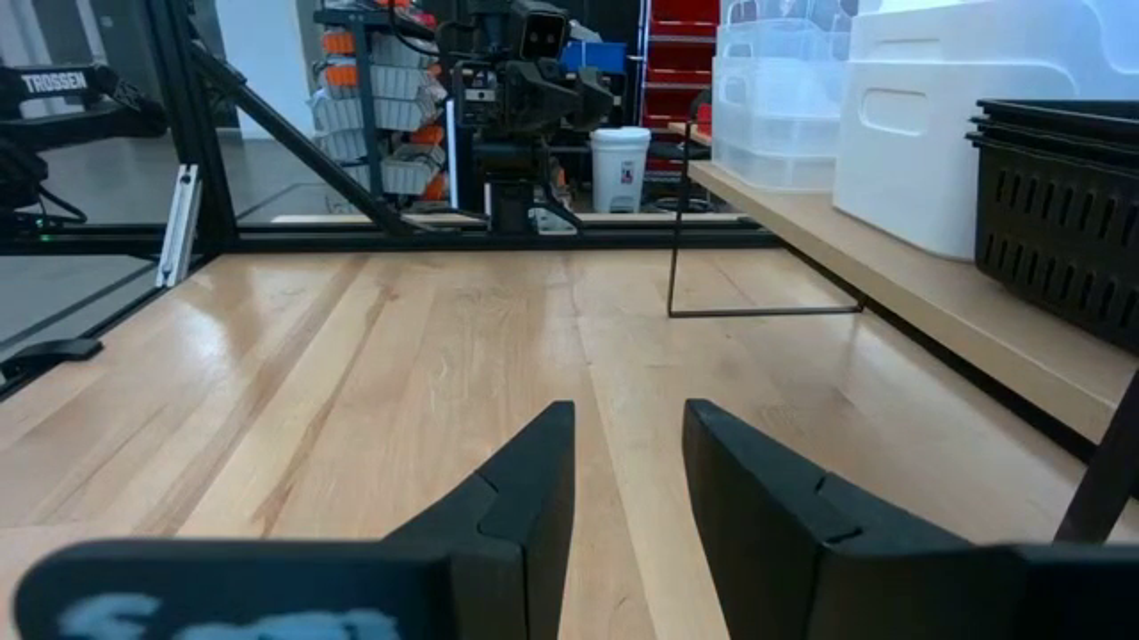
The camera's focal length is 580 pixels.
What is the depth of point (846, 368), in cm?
47.9
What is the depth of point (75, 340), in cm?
47.9
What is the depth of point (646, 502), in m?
0.330
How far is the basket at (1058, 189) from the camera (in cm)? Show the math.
True size ≈ 7.3 cm
Edge pixels: (1053, 104), (1053, 312)
Size in pixels = 312 - 104 = 208 px
Distance = focal length × true size / size in pixels = 580 × 7.3 / 208 = 20.4 cm
